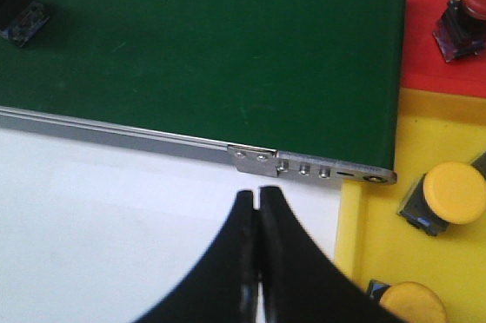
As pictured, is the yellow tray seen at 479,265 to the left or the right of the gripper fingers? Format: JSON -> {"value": "right"}
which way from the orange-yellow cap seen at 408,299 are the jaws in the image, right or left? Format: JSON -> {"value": "left"}
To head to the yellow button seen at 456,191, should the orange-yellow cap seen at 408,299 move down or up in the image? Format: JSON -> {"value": "up"}
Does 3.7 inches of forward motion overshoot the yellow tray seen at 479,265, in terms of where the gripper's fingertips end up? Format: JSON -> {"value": false}
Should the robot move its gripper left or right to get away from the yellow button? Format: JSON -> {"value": "left"}
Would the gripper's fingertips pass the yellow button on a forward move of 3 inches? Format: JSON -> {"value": false}
